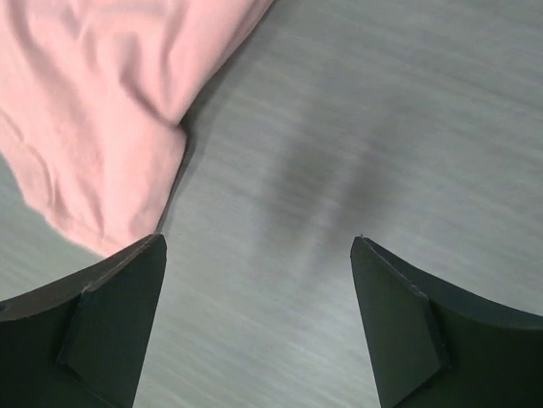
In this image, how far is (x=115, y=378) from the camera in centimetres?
10.0

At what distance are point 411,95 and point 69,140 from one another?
220 millimetres

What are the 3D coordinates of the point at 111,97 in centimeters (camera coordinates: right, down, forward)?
(-10.1, -6.7, 23.3)

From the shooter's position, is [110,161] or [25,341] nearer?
[25,341]

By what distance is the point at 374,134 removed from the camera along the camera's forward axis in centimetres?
22.9

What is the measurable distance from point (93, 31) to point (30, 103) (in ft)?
0.234

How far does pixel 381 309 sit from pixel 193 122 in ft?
0.608

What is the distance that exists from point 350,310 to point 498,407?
187mm

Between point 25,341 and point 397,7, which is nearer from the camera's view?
point 25,341

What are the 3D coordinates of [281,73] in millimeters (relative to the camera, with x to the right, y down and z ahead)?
(6, -82, 237)

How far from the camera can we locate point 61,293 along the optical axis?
85 millimetres

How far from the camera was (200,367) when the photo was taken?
0.904 feet

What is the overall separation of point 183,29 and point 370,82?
11.6 centimetres

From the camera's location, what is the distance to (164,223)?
267mm

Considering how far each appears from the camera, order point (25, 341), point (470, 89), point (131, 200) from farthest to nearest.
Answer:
point (131, 200)
point (470, 89)
point (25, 341)

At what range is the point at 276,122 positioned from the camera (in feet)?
0.792

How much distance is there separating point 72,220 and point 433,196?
0.245 m

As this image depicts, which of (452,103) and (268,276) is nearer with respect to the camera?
(452,103)

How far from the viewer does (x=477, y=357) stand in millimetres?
63

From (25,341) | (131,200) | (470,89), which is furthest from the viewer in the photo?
(131,200)

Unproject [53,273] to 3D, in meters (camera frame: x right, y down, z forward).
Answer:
(-0.173, 0.055, 0.294)

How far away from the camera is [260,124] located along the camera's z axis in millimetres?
244

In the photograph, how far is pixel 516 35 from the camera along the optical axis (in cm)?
20.7
